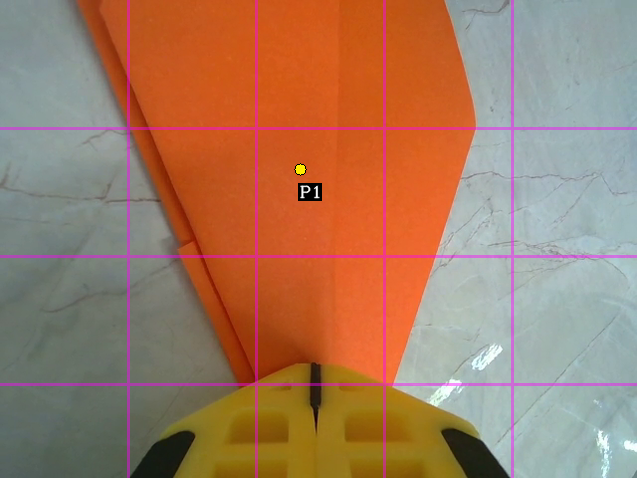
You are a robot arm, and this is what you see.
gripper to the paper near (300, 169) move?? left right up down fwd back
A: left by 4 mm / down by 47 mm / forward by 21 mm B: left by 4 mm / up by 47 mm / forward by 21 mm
B

